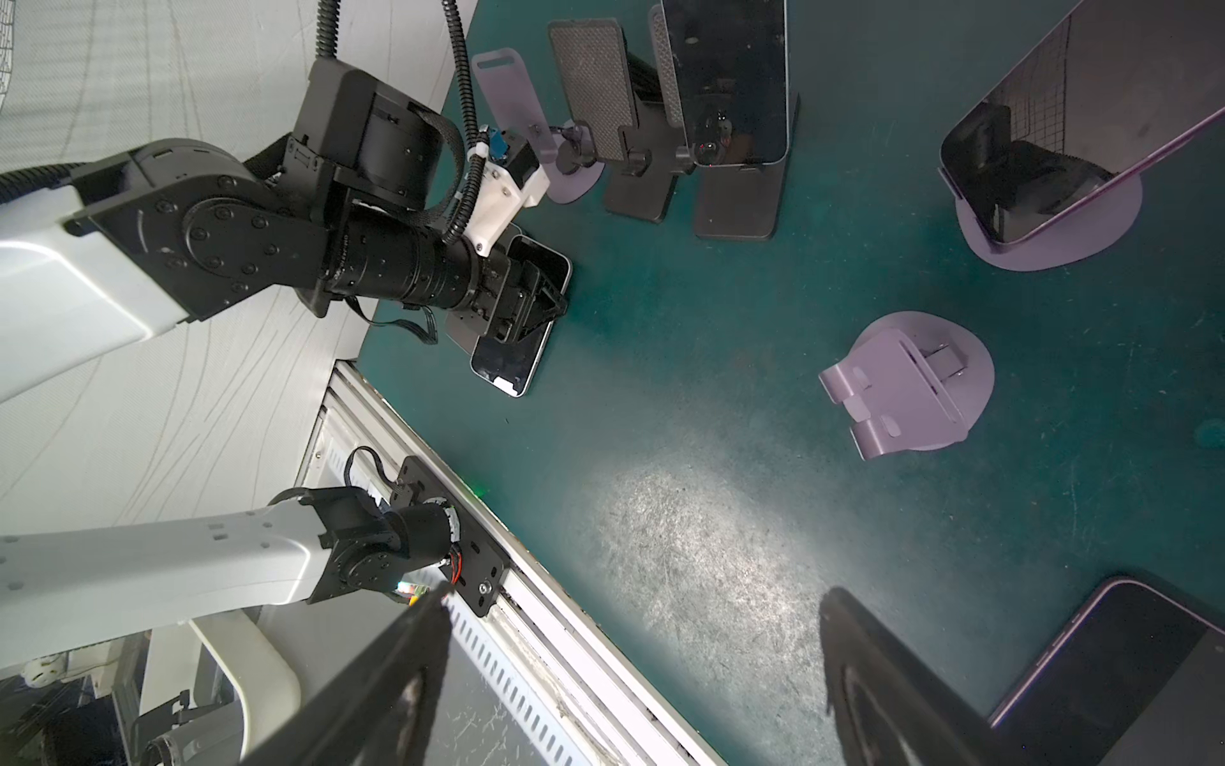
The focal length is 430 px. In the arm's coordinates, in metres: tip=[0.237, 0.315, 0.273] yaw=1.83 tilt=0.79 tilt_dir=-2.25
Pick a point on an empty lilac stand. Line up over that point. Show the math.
Empty lilac stand: at (914, 385)
Spot straight below the gripper: (809, 491)
Offset right in the image ≈ 0.064 m
Offset up in the image ≈ 0.059 m
Image right, in the arm's axes = (cos(yaw), sin(yaw)) = (cos(1.83), sin(1.83)) = (-0.256, 0.967)
Image up, in the arm's axes = (-sin(yaw), cos(yaw)) = (-0.967, -0.256)
Move = offset right × image right + offset up × image up = 0.064 × (-0.256, 0.967) + 0.059 × (-0.967, -0.256) = (-0.073, 0.047) m
New position = tip + move = (0.237, 0.315) + (-0.073, 0.047) = (0.164, 0.362) m
Distance to move = √((-0.073)² + 0.047²) = 0.087 m
Lined up before the move (within 0.02 m)? 0.087 ≥ 0.02, so no
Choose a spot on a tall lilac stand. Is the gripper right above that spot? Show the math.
Tall lilac stand: at (517, 112)
Spot straight below the gripper: (809, 491)
Offset right in the image ≈ -0.209 m
Offset up in the image ≈ 0.302 m
Image right, in the arm's axes = (cos(yaw), sin(yaw)) = (cos(1.83), sin(1.83)) = (-0.256, 0.967)
Image up, in the arm's axes = (-sin(yaw), cos(yaw)) = (-0.967, -0.256)
Move = offset right × image right + offset up × image up = -0.209 × (-0.256, 0.967) + 0.302 × (-0.967, -0.256) = (-0.239, -0.279) m
New position = tip + move = (0.237, 0.315) + (-0.239, -0.279) = (-0.002, 0.036) m
Distance to move = √((-0.239)² + (-0.279)²) = 0.367 m
Lined up (within 0.02 m)? 0.367 ≥ 0.02, so no
